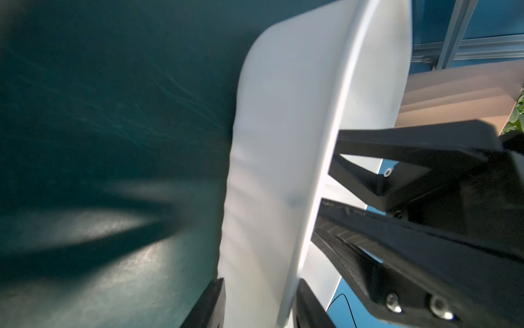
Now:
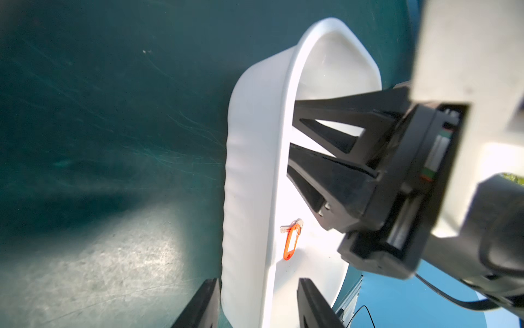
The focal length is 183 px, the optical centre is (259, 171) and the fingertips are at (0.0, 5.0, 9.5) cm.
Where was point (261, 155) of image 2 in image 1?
[289, 148]
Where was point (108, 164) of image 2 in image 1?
[50, 145]
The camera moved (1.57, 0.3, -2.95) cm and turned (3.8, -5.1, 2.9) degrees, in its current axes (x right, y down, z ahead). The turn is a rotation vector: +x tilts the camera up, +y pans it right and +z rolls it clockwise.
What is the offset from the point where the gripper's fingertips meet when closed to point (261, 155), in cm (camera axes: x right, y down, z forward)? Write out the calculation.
Same point in image 1: (289, 148)
Lens distortion: small
Corrected for the turn = (289, 148) rotated by (-3.8, 5.1, -2.9) degrees = (305, 158)
Parallax in x = 305 − 261 = 44 px
Pixels from centre = 305 − 259 = 46 px
Depth = (focal length × move right − pixels from centre × move ahead) ÷ parallax = (183 × 1.57 − 46 × (-2.95)) ÷ 44 = (287.31 − (-135.7)) ÷ 44 = 423.01 ÷ 44 = 9.6 cm
Right of the camera = (x − centre x) × depth ÷ focal length = (261 − 259) × 9.6 ÷ 183 = 0.1 cm
Down from the camera = (y − centre y) × depth ÷ focal length = (155 − 171) × 9.6 ÷ 183 = -0.8 cm
Offset = (right, down, depth) − fingertips = (0.1, -0.8, 9.6) − (0.0, 5.0, 9.5) = (0.1, -5.8, 0.1) cm
Between the fingers? no
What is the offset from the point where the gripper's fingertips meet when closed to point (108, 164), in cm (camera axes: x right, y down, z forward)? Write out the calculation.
Same point in image 1: (50, 145)
Lens distortion: small
Corrected for the turn = (50, 145) rotated by (-3.8, 5.1, -2.9) degrees = (84, 168)
Parallax in x = 84 − 108 = -24 px
Pixels from centre = 84 − 259 = -175 px
Depth = (focal length × move right − pixels from centre × move ahead) ÷ parallax = (183 × 1.57 − (-175) × (-2.95)) ÷ (-24) = (287.31 − 516.25) ÷ (-24) = -228.94 ÷ (-24) = 9.5 cm
Right of the camera = (x − centre x) × depth ÷ focal length = (108 − 259) × 9.5 ÷ 183 = -7.8 cm
Down from the camera = (y − centre y) × depth ÷ focal length = (164 − 171) × 9.5 ÷ 183 = -0.4 cm
Offset = (right, down, depth) − fingertips = (-7.8, -0.4, 9.5) − (0.0, 5.0, 9.5) = (-7.8, -5.4, 0.0) cm
Between the fingers? no
